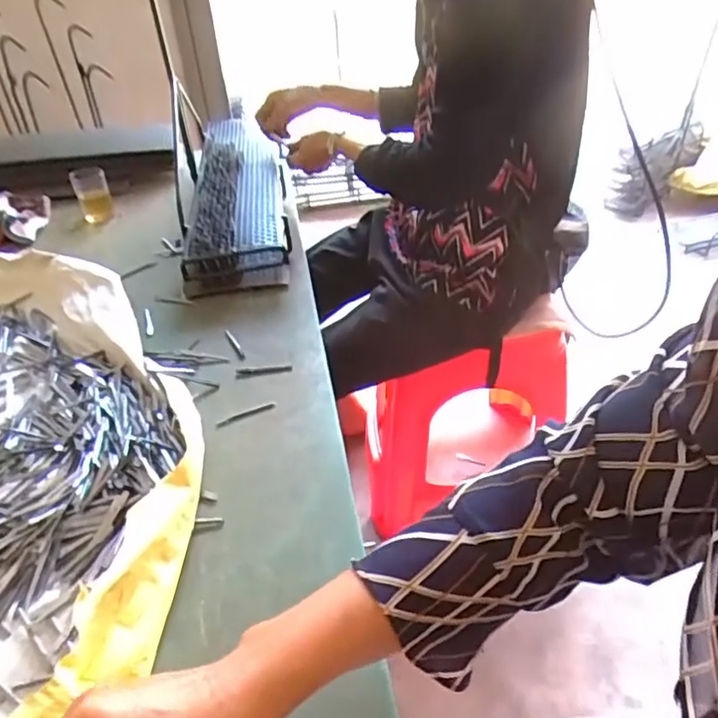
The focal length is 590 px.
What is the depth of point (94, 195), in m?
1.090
